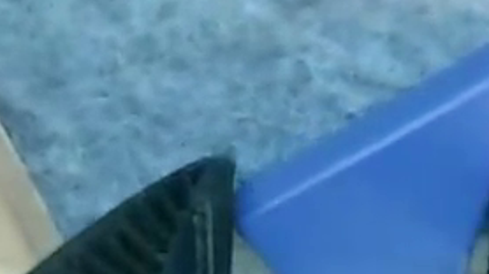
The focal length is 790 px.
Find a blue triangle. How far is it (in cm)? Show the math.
Pixel: (363, 222)
Edge pixels: (278, 163), (477, 234)
Size in the image = √((477 − 278)² + (234 − 163)²) = 211 px
Actual size ≈ 3.0 cm
Depth = focal length × actual size ÷ size in the image = 790 × 3.0 ÷ 211 = 11.2 cm
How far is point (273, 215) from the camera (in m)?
0.11
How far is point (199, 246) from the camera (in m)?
0.11
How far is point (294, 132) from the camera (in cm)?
11.8
